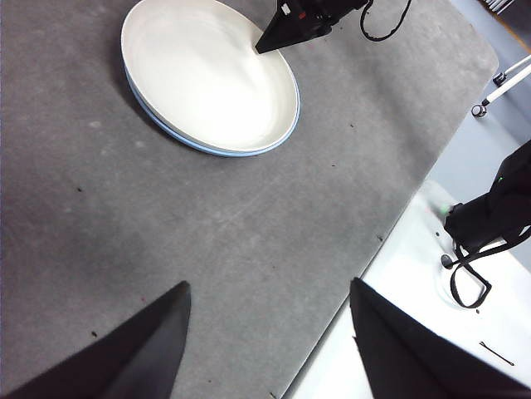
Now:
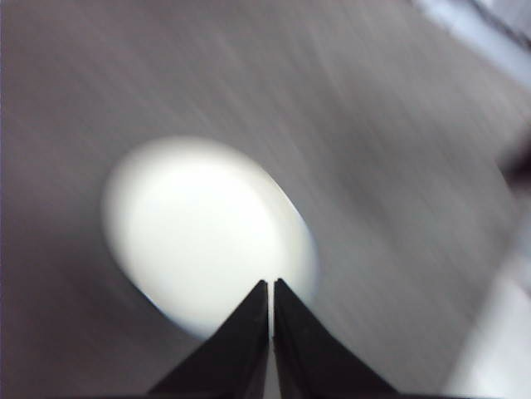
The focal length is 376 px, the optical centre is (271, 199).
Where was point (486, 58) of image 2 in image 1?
out of view
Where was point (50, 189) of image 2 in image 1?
out of view
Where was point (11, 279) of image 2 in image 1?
out of view
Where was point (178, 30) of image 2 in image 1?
out of view
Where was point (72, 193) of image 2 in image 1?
out of view
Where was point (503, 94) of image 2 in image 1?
[437, 20]
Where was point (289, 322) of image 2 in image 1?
on the gripper
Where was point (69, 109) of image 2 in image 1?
out of view
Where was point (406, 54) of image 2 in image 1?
out of view
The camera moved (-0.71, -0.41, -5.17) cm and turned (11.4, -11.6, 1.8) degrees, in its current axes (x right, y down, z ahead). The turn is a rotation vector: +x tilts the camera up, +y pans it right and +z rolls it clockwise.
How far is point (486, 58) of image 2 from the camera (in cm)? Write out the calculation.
In image 1: out of view, so can't triangulate
Depth ≈ 84.9 cm
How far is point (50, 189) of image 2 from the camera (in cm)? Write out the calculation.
In image 1: out of view, so can't triangulate
Depth ≈ 41.8 cm
